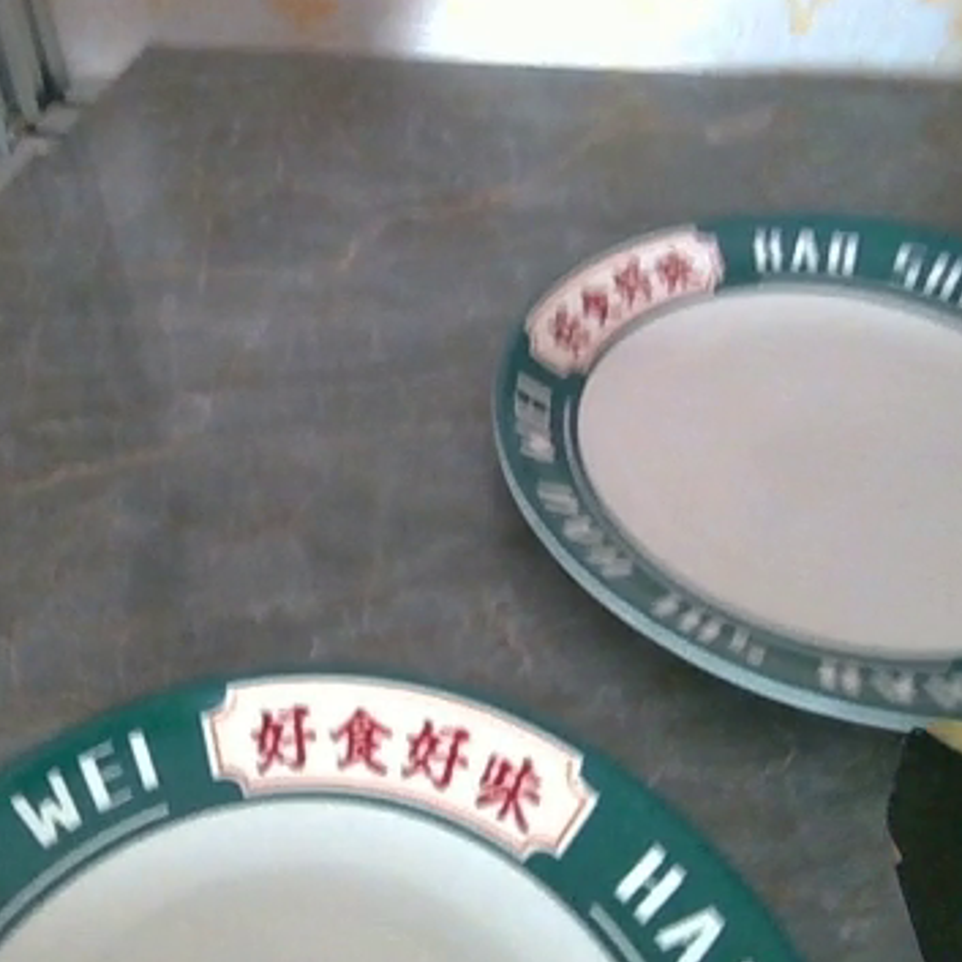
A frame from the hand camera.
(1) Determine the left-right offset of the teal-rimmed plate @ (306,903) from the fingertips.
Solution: 1.0cm to the left
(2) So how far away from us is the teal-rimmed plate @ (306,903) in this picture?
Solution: Around 19.8cm
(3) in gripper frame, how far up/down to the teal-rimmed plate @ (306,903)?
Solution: 10.1cm down
